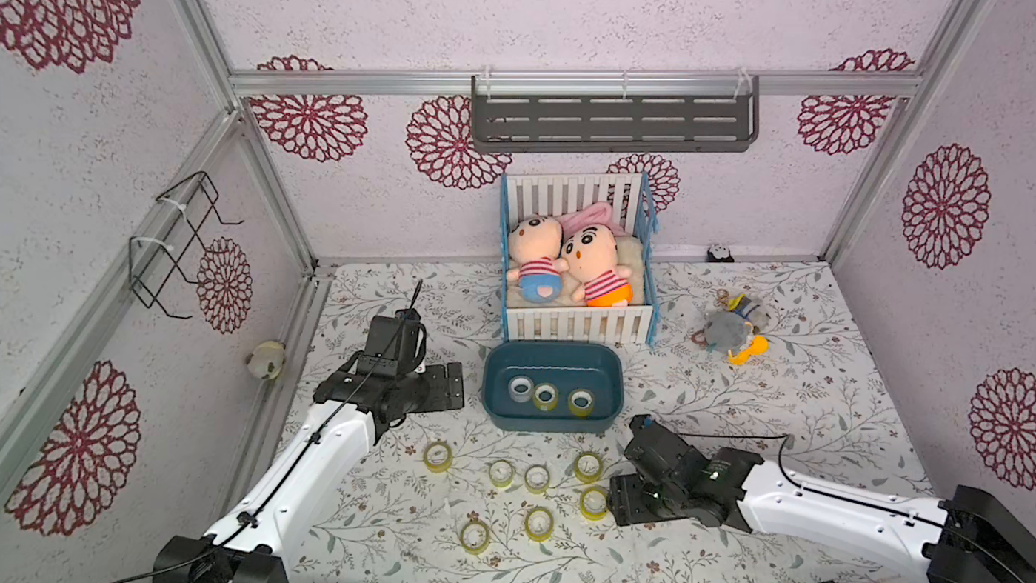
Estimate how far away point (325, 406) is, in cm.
57.4
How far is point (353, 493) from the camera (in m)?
0.904
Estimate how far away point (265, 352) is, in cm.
105.2
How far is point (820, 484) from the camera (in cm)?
54.2
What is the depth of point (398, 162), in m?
1.094
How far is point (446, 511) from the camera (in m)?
0.887
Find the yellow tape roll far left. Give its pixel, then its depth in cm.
(438, 456), 94.5 cm
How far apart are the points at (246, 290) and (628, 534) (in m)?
0.821
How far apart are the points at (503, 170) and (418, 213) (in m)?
0.216
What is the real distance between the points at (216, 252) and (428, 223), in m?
0.416
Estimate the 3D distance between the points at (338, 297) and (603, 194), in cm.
59.9
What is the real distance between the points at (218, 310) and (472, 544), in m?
0.592
